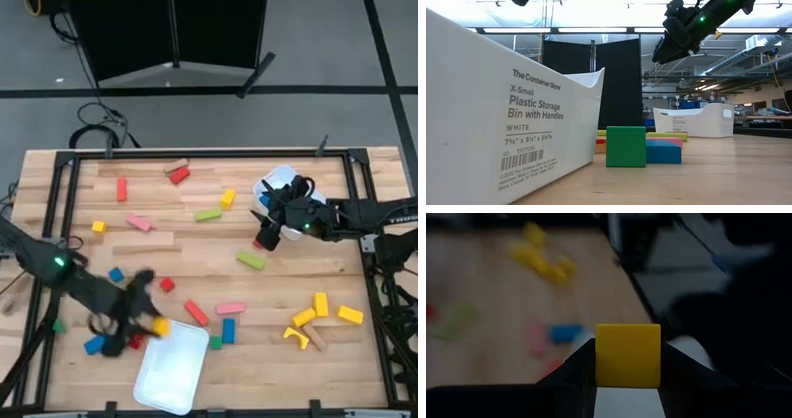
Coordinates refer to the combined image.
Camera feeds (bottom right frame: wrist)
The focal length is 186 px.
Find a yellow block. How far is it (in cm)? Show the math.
Pixel: (627, 354)
Opposite edges: (596, 355), (661, 355)
Span in pixels = 661 - 596 = 65 px
Real span ≈ 3.0 cm
Distance = focal length · real span / span in pixels = 186 · 3.0 / 65 = 8.6 cm
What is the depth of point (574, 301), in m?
0.404
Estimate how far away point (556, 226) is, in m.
0.571
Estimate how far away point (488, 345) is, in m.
0.314
